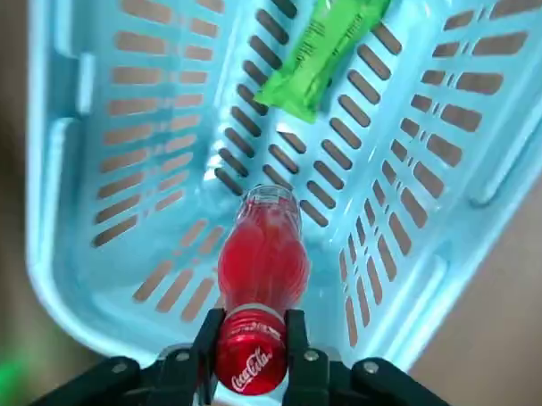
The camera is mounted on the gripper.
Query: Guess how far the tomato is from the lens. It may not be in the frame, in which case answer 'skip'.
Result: skip
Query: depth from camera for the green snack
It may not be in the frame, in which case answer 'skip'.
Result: 26.1 cm.
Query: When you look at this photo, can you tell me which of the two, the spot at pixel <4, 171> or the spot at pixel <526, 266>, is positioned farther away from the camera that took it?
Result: The spot at pixel <4, 171>.
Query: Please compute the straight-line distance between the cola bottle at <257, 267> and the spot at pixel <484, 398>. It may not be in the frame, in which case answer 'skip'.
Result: 40.2 cm.
